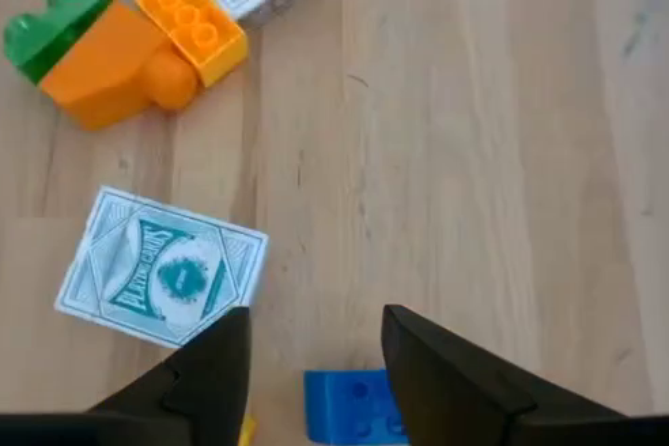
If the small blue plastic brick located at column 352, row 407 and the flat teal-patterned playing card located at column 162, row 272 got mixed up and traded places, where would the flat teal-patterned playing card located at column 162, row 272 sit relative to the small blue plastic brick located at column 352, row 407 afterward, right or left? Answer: right
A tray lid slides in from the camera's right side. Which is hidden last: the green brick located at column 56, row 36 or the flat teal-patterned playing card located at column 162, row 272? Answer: the green brick
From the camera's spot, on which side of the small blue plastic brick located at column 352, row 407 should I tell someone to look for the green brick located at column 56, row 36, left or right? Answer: left
